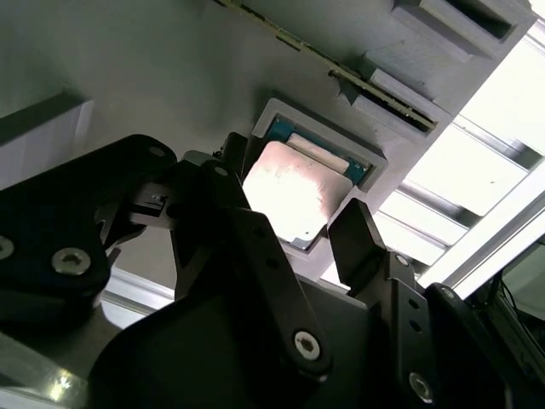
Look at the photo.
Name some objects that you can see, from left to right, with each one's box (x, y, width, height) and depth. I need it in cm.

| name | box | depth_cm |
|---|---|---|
| gray plastic block | [341, 57, 112, 87] | 11.4 |
| gray plastic block | [393, 0, 139, 62] | 10.6 |

